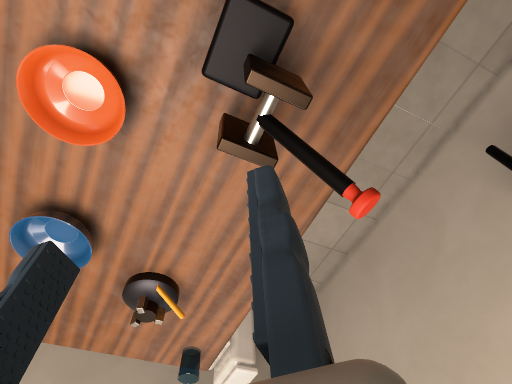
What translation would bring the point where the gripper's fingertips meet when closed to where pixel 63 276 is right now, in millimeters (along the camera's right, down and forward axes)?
(-88, 39, 10)

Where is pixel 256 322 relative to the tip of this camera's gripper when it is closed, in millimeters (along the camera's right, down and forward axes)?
(1, 30, -64)

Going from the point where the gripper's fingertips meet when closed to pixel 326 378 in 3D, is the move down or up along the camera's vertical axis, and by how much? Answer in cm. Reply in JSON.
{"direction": "down", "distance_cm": 2.9}

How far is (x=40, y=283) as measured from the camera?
0.440 feet

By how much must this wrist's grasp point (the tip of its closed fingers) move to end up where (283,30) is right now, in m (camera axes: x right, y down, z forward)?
(0.043, -0.251, 0.355)

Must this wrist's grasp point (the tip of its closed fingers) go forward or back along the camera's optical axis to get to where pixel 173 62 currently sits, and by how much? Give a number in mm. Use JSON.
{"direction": "forward", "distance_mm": 420}

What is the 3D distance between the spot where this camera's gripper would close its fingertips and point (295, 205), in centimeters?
61.8

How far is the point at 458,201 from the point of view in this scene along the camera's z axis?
1398 millimetres

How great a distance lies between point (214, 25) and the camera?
52.8 cm

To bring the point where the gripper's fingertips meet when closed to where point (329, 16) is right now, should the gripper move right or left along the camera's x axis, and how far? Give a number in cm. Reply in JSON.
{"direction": "right", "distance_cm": 12.4}

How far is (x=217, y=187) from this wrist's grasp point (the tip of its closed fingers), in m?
0.578

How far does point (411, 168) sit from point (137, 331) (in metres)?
1.488

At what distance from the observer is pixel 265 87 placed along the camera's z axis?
44.1 cm

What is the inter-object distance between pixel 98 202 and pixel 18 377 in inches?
26.00

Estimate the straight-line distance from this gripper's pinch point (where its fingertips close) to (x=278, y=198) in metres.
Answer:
0.027

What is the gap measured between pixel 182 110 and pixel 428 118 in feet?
4.427

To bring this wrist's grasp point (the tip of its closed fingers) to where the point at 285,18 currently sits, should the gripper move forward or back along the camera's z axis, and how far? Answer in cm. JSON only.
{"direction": "forward", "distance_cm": 34.7}

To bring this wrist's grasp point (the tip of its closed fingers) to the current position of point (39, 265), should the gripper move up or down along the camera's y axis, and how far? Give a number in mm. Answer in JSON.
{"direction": "down", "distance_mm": 32}

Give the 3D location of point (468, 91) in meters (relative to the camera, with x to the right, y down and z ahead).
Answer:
(0.979, -0.463, 1.457)

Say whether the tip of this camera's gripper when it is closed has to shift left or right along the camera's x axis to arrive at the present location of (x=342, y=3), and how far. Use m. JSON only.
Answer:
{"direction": "right", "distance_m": 0.143}
